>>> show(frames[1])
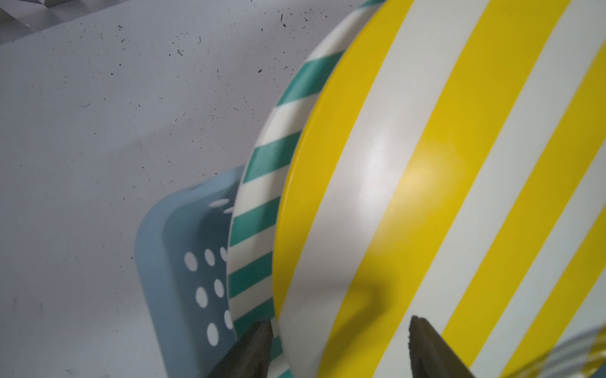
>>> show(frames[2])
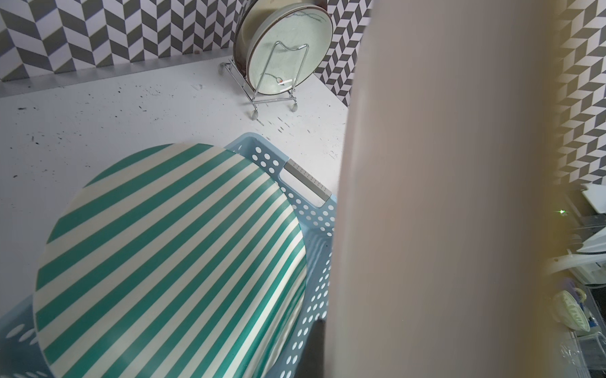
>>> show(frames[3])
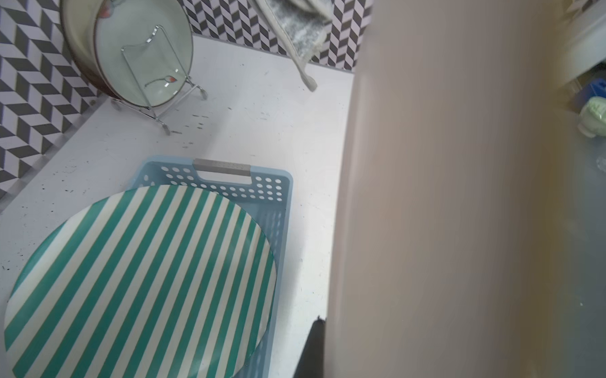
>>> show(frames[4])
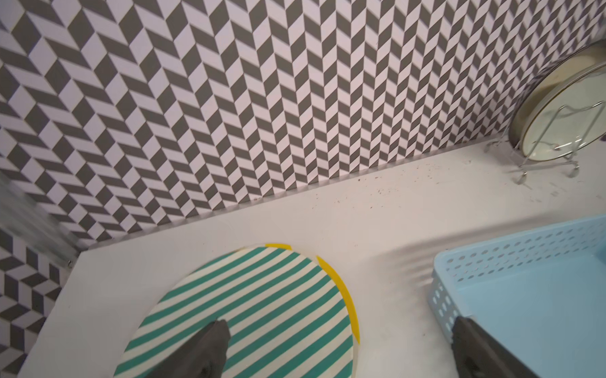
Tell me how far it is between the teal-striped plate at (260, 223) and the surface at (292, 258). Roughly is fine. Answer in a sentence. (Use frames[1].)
It comes to 2 cm.
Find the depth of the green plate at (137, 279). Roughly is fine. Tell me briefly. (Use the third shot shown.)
Around 28 cm.
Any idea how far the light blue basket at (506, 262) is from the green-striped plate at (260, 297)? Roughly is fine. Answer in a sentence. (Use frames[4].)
It comes to 33 cm.
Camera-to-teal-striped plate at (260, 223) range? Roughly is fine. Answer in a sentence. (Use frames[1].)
It's 9 cm away.
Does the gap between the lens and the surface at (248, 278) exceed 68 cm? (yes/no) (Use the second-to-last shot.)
no
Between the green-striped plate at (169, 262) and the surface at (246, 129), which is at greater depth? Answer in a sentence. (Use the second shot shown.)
The more distant is the surface at (246, 129).
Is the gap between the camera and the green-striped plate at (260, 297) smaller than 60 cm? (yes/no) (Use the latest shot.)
yes
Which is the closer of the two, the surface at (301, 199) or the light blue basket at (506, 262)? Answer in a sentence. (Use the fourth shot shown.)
I'd say the light blue basket at (506, 262).
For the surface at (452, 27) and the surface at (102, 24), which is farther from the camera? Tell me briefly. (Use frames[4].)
Farther: the surface at (452, 27)
